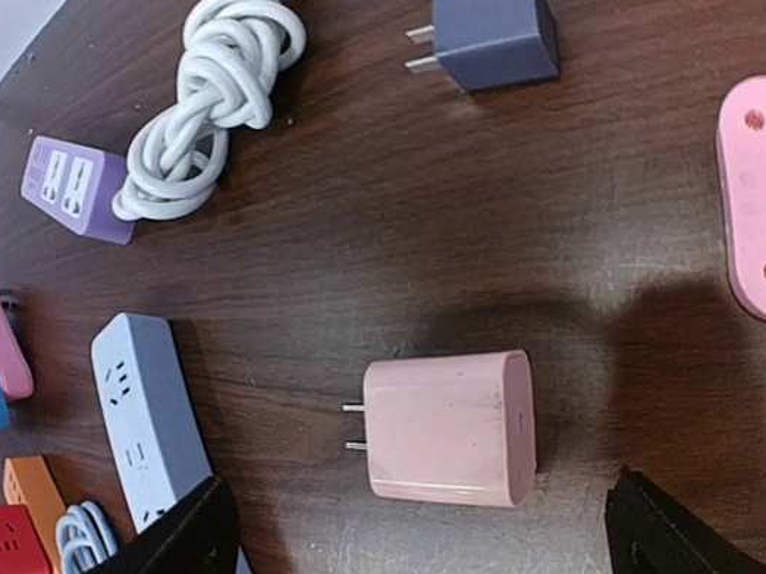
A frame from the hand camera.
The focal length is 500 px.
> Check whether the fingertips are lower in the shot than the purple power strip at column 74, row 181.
Yes.
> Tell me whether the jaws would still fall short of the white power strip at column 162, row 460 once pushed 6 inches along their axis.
No.
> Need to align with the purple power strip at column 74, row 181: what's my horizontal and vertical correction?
Slide 8.1 inches to the left and 0.9 inches up.
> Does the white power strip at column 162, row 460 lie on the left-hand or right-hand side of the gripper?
That's left.
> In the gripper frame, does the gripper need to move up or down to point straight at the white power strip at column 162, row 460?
In the end effector's frame, pointing straight at the white power strip at column 162, row 460 requires the gripper to move down.
